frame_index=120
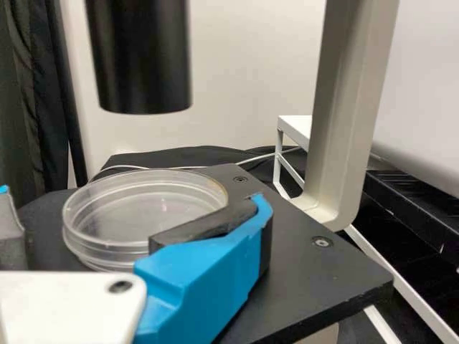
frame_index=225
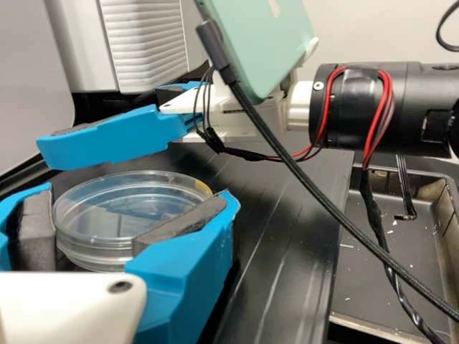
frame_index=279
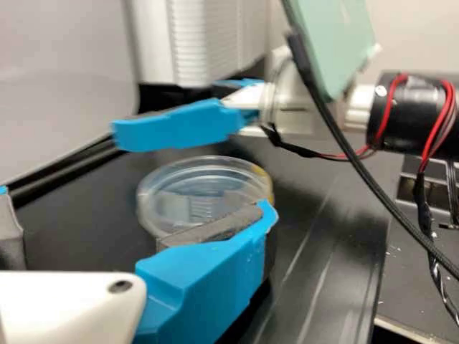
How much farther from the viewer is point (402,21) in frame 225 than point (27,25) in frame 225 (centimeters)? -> 28.3cm farther.
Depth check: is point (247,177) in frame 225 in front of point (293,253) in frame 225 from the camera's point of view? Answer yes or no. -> no
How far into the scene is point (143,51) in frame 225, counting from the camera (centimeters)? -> Approximately 35.0cm.
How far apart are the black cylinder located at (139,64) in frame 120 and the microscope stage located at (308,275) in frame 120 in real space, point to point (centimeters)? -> Just about 11.9cm.
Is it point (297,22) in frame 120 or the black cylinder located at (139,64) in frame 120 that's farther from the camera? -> That would be point (297,22) in frame 120.
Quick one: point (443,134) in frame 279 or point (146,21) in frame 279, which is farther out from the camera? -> I think point (146,21) in frame 279.
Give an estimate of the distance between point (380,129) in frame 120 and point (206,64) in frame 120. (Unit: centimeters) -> Best guess: 57.9cm.
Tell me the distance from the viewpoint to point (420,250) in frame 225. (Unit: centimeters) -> Point (420,250) in frame 225 sits about 40.1cm away.
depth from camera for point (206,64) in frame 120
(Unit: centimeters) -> I'd estimate 81.3cm.
